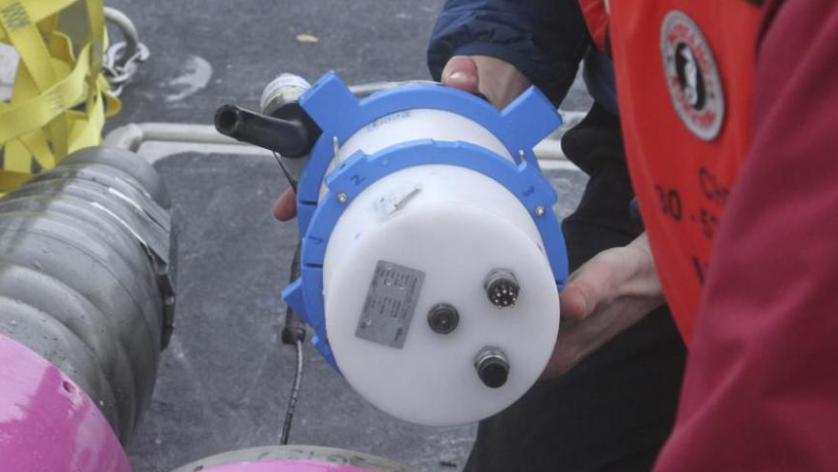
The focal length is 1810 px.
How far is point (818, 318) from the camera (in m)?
0.739
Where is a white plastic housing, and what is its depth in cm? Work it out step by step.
Location: (451, 271)
Edges: (416, 110), (457, 422)
Size in the image = √((457 − 416)² + (422 − 110)²) = 315 px
Actual size ≈ 17.3 cm
Depth = focal length × actual size ÷ size in the image = 1810 × 17.3 ÷ 315 = 99.4 cm
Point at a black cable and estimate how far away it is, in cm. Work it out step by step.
Location: (296, 342)
Edges: (285, 445), (298, 244)
Size in the image = √((298 − 285)² + (445 − 244)²) = 201 px
Actual size ≈ 13.7 cm
Depth = focal length × actual size ÷ size in the image = 1810 × 13.7 ÷ 201 = 123.4 cm
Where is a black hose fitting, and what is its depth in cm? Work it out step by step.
Location: (267, 130)
Edges: (215, 117), (314, 142)
Size in the image = √((314 − 215)² + (142 − 117)²) = 102 px
Actual size ≈ 6.0 cm
Depth = focal length × actual size ÷ size in the image = 1810 × 6.0 ÷ 102 = 106.5 cm
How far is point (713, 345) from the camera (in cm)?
77.5
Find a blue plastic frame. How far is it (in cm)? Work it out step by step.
Location: (398, 162)
Edges: (302, 247), (540, 173)
Size in the image = √((540 − 302)² + (247 − 173)²) = 249 px
Actual size ≈ 14.1 cm
Depth = focal length × actual size ÷ size in the image = 1810 × 14.1 ÷ 249 = 102.5 cm
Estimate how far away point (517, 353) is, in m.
1.005
